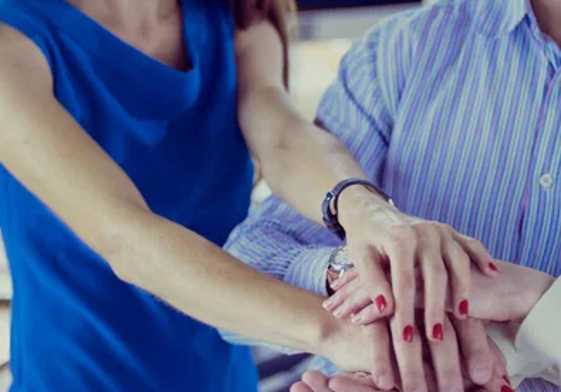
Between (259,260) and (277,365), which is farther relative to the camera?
(277,365)

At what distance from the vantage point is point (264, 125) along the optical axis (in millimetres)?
1325

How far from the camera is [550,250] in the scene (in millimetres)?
1256

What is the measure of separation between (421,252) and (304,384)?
18 centimetres

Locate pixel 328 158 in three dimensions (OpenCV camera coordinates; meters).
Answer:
(0.06, -0.05, 1.24)

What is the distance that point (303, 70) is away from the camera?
288cm

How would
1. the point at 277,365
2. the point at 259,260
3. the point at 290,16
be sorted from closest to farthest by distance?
the point at 259,260 < the point at 290,16 < the point at 277,365

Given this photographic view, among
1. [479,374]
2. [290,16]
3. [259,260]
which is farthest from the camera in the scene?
[290,16]

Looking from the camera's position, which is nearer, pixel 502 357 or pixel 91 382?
pixel 502 357

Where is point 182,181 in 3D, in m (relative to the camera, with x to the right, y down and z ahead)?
(-0.13, -0.02, 1.32)

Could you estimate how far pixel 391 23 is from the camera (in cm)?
138

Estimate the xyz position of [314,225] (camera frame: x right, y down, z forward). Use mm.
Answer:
(45, 38, 1307)

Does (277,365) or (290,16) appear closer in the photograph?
(290,16)

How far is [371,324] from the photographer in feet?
3.39

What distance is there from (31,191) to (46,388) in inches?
10.7

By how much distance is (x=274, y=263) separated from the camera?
1.26 m

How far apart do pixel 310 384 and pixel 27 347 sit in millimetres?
449

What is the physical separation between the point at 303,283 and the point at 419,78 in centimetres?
32

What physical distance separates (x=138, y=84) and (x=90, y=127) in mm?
89

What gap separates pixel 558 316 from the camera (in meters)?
1.05

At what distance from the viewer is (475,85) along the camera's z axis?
1311 mm

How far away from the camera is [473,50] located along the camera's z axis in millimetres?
1326

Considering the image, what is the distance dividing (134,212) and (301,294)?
202 millimetres
